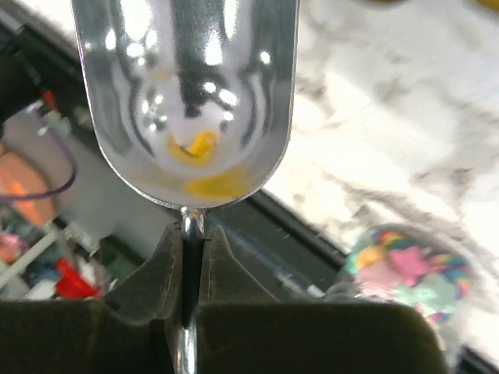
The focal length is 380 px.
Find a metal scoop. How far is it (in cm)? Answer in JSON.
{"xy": [187, 28], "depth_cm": 10.3}
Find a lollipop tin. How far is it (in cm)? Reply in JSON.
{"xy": [399, 264], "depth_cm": 23.5}
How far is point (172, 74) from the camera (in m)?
0.11
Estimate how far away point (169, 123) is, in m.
0.11
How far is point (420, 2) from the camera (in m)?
0.16
